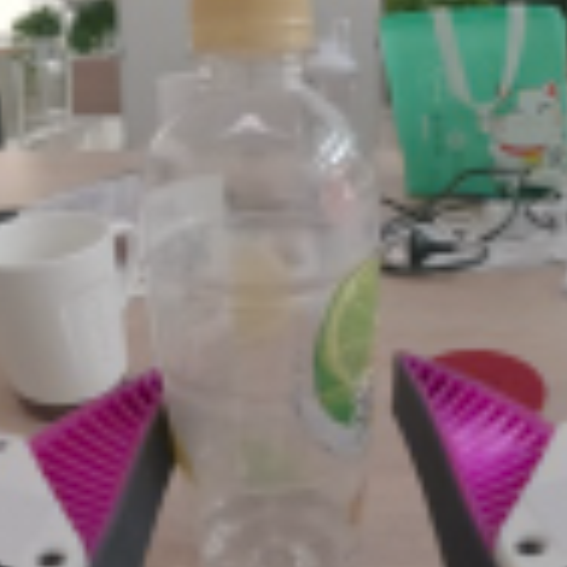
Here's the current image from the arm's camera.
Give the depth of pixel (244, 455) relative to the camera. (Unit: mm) 132 mm, roughly.
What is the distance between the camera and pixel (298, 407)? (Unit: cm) That's 12.5 cm.
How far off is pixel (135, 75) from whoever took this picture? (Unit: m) 2.927 m from the camera.
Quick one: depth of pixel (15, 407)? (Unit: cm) Roughly 30.2 cm from the viewpoint.
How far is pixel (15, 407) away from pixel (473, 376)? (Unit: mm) About 293 mm apart.
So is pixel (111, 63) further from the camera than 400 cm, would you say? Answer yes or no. no
